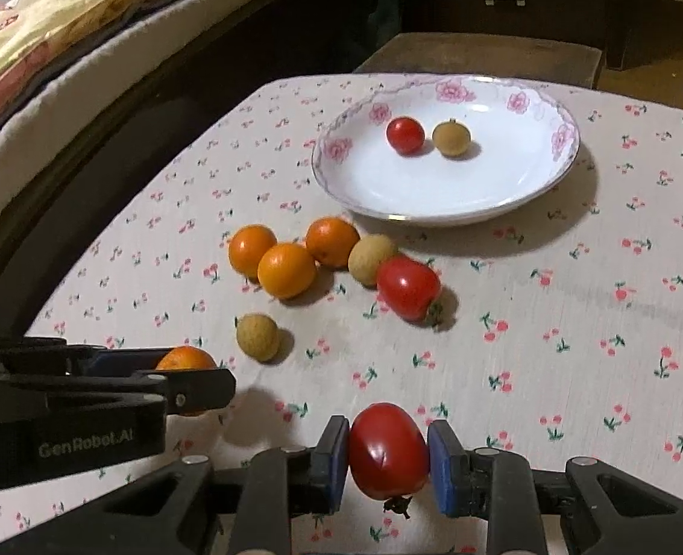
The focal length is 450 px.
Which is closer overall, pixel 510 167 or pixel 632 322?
pixel 632 322

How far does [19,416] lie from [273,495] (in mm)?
78

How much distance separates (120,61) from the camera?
42.6 cm

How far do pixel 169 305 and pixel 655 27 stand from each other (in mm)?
1475

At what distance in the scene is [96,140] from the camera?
430 mm

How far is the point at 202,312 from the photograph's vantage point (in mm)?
298

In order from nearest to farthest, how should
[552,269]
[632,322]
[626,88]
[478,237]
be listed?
[632,322], [552,269], [478,237], [626,88]

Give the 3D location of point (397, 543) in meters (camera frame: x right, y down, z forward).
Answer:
(0.023, 0.116, 0.171)

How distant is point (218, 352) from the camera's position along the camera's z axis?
0.889 ft

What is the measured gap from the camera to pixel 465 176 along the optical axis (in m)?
0.302

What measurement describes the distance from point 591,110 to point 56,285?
0.524 meters

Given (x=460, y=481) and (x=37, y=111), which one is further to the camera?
(x=37, y=111)

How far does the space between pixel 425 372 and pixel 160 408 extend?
0.444ft

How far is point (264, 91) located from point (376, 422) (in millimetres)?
485

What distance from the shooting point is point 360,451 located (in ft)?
0.416

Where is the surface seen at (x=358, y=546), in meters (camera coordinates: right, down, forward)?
(0.005, 0.120, 0.175)

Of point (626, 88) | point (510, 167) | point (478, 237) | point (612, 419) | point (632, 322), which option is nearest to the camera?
point (612, 419)

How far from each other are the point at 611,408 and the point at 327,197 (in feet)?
0.795

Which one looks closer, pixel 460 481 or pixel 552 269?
pixel 460 481

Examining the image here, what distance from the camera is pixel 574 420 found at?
0.181 m

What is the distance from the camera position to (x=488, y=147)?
0.316 m

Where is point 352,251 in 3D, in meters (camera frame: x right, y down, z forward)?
(0.007, -0.015, 0.264)

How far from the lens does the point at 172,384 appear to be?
16.9 centimetres
